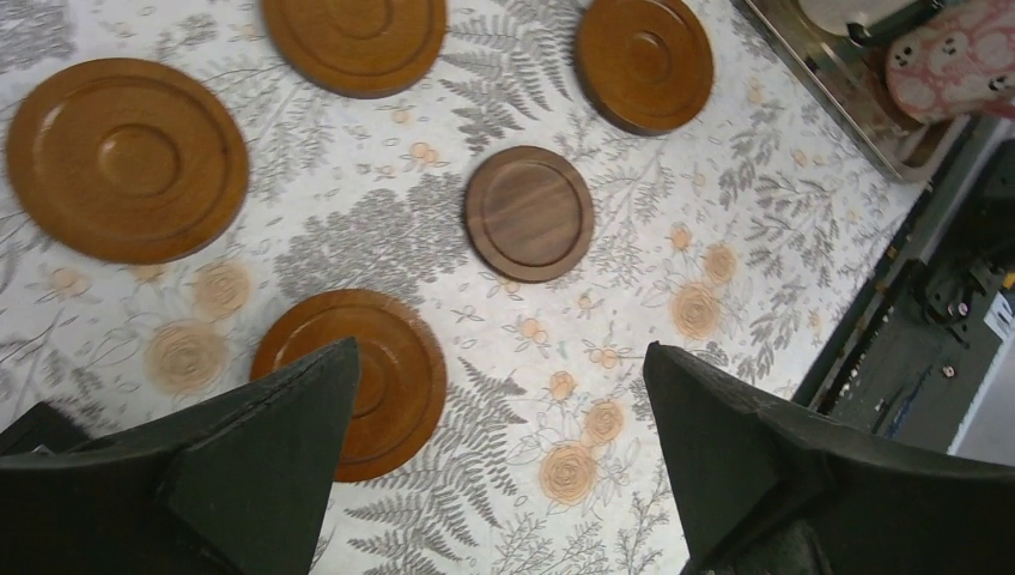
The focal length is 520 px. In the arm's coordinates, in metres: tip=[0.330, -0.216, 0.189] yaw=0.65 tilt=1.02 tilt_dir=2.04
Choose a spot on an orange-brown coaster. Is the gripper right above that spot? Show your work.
Orange-brown coaster: pixel (125, 140)
Going straight down, the gripper lands at: (428, 355)
Error right in the image ≈ -0.165 m
Error up in the image ≈ 0.114 m
Image right, in the arm's axes = (cos(yaw), sin(yaw)) = (cos(0.65), sin(0.65)) = (0.796, 0.605)
Image up, in the arm's axes = (-sin(yaw), cos(yaw)) = (-0.605, 0.796)
Move = error right × image right + error up × image up = -0.165 × (0.796, 0.605) + 0.114 × (-0.605, 0.796) = (-0.200, -0.009) m
Goal = tip + move = (0.330, -0.216) + (-0.200, -0.009) = (0.130, -0.225) m
Distance to move = √((-0.200)² + (-0.009)²) = 0.200 m
Lined up (within 0.02 m)? 0.200 ≥ 0.02, so no
